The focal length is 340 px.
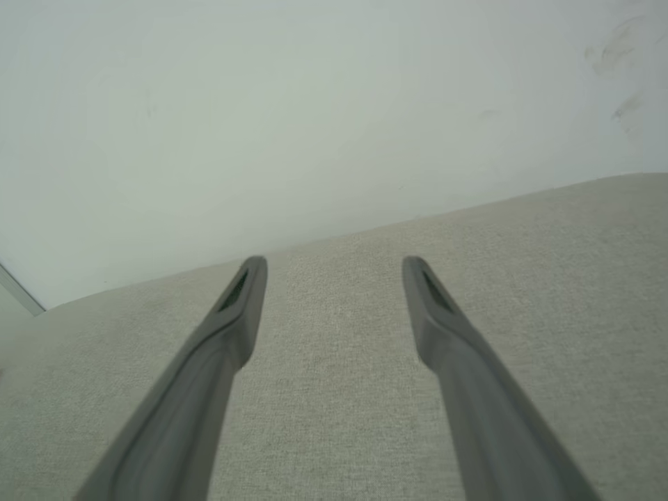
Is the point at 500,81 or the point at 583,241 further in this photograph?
the point at 500,81

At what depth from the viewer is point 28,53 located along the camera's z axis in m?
0.570

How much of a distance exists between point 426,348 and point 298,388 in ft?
0.694

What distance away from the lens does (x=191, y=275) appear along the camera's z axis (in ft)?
1.758

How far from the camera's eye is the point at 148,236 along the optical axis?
0.748 m

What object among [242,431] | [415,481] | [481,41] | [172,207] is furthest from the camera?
[172,207]

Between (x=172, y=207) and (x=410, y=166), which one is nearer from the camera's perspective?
(x=410, y=166)

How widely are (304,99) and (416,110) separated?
0.185 metres

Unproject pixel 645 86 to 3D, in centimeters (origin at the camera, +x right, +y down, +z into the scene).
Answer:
(47.1, -24.8, 49.3)

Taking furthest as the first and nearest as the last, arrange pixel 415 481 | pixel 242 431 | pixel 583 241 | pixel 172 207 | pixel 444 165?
pixel 172 207 > pixel 444 165 > pixel 583 241 > pixel 242 431 > pixel 415 481

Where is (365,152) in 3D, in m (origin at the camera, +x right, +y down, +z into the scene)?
(0.055, -0.173, 0.594)

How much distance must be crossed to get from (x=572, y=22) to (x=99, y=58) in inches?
29.57

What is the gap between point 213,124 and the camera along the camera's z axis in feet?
1.966

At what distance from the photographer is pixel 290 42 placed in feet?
1.709

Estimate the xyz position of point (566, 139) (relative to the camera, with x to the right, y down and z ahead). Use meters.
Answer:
(0.377, -0.181, 0.545)

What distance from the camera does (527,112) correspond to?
20.96 inches

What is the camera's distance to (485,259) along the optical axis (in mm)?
336

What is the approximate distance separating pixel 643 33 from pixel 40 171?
1.103 meters

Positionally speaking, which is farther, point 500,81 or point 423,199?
point 423,199

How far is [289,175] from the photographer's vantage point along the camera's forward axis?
0.632 m

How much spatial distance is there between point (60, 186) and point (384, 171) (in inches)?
27.13

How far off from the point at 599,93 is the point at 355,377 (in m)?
0.569

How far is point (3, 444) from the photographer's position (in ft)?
1.070
